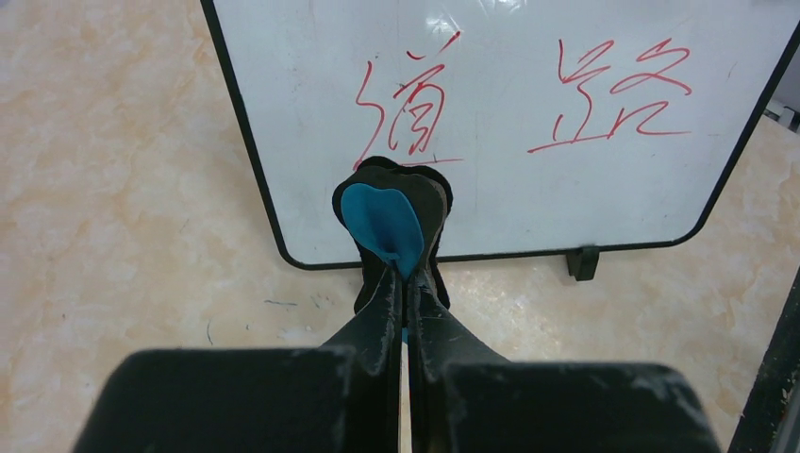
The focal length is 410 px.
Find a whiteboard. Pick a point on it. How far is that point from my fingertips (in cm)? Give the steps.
Where the fingertips would meet: at (406, 279), depth ≈ 14.9 cm
Whiteboard: at (574, 104), depth ≈ 21.3 cm
Ahead = object depth - fingertip depth = 21.3 - 14.9 = 6.4 cm
Right of the fingertips ≈ 8.8 cm
Down from the fingertips ≈ -8.4 cm
Distance = √(ahead² + right² + down²) = √(6.4² + 8.8² + (-8.4)²) = 13.7 cm
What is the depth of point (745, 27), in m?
0.200
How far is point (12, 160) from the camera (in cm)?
32.8
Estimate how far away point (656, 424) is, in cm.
3.0
